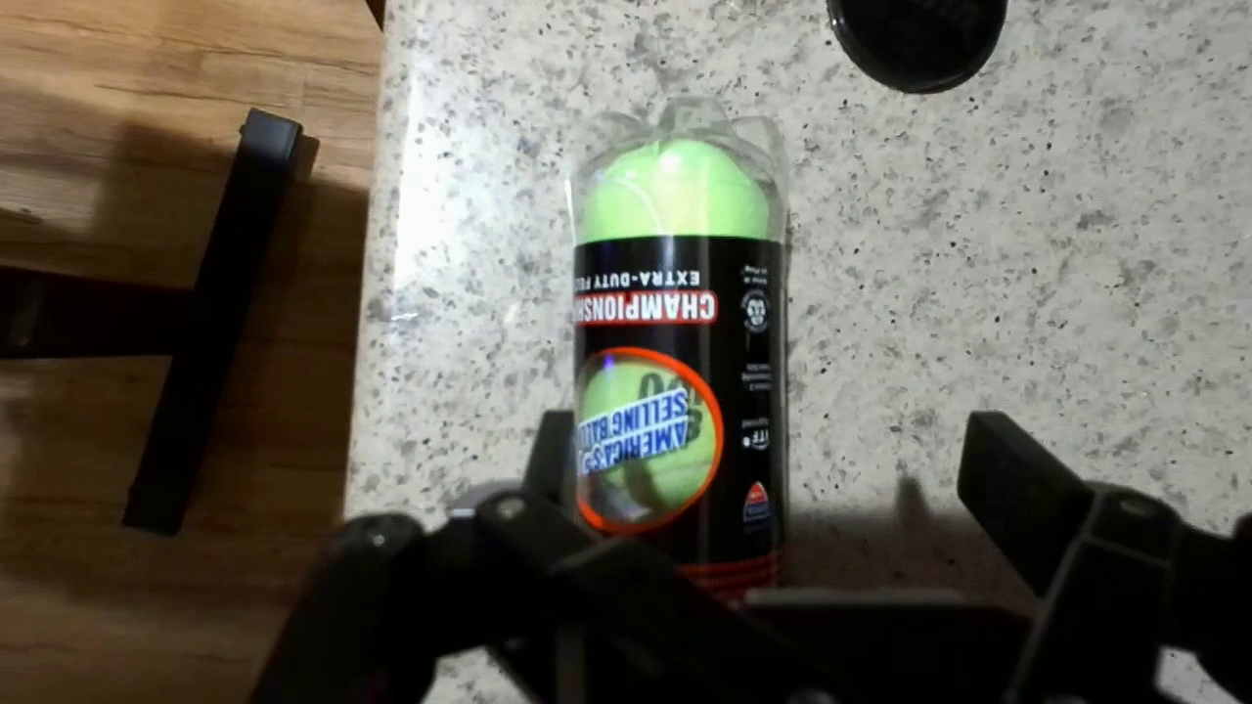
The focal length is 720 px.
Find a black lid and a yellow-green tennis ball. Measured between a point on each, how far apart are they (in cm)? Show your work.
Black lid: pixel (919, 42), depth ≈ 29.7 cm
Yellow-green tennis ball: pixel (676, 189), depth ≈ 21.7 cm
Gap across the image ≈ 13.2 cm
Depth gap = 29.7 - 21.7 = 8.0 cm
Distance = √(gap across the image² + depth gap²) = √(13.2² + 8.0²) = 15.4 cm
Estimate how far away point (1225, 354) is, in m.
0.326
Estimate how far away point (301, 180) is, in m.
1.085
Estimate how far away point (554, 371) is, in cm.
28.7
